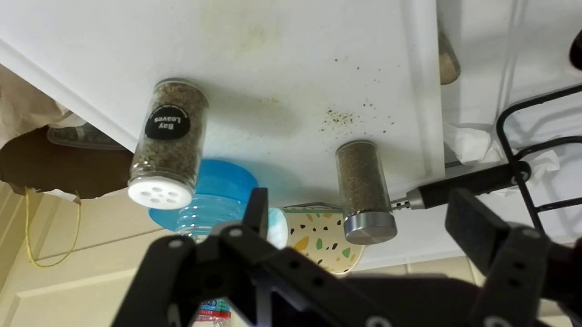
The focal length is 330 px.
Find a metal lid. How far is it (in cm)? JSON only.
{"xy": [370, 228], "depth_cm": 27.4}
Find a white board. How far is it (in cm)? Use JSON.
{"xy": [282, 58], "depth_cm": 23.5}
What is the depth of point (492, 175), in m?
0.369
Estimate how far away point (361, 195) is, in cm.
28.9
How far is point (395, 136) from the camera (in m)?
0.317
